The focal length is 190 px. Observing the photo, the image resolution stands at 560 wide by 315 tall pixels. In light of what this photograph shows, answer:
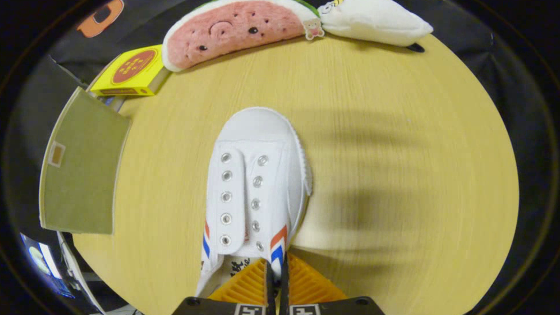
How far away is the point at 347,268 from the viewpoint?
125 millimetres

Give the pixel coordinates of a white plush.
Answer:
(375, 19)

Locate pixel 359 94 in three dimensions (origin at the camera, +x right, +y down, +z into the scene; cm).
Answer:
(9.4, -8.9, 19.7)

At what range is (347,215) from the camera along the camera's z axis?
0.477ft

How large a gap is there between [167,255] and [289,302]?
186 mm

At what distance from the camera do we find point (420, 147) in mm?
154

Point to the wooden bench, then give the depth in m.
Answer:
[381, 137], 0.168 m

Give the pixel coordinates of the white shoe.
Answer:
(254,189)

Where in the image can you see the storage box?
(82, 166)

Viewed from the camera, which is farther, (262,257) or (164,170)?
(164,170)

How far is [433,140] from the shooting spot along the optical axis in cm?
15.3

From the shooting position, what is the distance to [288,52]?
26.2 centimetres

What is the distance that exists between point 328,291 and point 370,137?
0.159 metres

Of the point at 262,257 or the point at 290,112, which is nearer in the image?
the point at 262,257

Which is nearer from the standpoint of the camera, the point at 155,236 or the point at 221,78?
the point at 155,236

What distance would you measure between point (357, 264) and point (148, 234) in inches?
10.27

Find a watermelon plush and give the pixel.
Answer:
[237, 28]

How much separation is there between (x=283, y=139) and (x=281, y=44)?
0.843 ft

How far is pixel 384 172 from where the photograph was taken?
0.503ft

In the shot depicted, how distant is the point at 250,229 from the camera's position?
0.131 meters

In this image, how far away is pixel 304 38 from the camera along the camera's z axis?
273 mm

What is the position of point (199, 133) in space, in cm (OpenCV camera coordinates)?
(-10.6, -3.9, 22.7)

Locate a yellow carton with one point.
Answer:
[133, 71]
